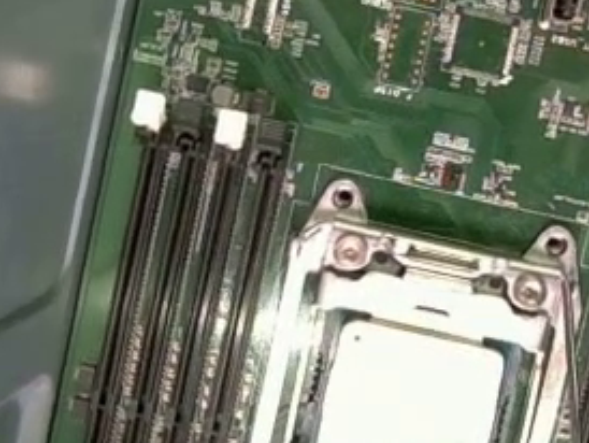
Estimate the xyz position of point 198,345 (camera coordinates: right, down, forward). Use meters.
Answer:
(-0.024, 0.032, 0.229)

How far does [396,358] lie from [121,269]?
7.4cm

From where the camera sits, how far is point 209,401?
0.230 m

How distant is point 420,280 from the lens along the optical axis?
0.215 meters

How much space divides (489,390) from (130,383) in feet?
0.308

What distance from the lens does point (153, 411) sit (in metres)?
0.232

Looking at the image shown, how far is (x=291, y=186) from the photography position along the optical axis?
0.221m

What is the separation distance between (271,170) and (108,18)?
5.5 centimetres

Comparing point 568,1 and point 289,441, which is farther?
point 289,441

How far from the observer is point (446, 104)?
0.213 metres

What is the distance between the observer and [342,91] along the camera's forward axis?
21.6cm

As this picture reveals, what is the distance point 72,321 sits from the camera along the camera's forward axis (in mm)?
235

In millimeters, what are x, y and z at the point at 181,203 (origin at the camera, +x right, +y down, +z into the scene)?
(-29, -5, 222)

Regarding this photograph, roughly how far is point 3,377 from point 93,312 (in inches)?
1.33

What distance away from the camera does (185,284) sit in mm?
227

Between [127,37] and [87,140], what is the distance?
0.096 feet

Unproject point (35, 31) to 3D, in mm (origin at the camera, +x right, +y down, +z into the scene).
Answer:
(-52, -38, 172)

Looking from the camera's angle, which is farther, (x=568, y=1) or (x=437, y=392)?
(x=437, y=392)

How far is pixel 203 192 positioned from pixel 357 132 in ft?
0.140

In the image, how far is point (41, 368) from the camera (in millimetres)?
226
